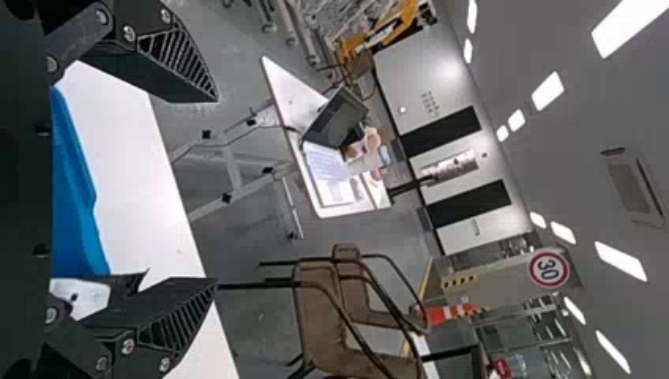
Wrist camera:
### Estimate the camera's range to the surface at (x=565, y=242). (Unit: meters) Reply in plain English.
From the lens, the surface at (x=565, y=242) is about 6.64 m away.

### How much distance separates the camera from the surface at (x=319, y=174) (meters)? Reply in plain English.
From the viewpoint of this photo, the surface at (x=319, y=174) is 1.19 m away.

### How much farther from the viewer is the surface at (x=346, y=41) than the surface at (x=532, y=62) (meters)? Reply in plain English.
From the camera, the surface at (x=346, y=41) is more distant than the surface at (x=532, y=62) by 1.34 m.

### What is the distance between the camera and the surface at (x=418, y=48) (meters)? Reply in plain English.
Measured from the camera, the surface at (x=418, y=48) is 7.83 m away.

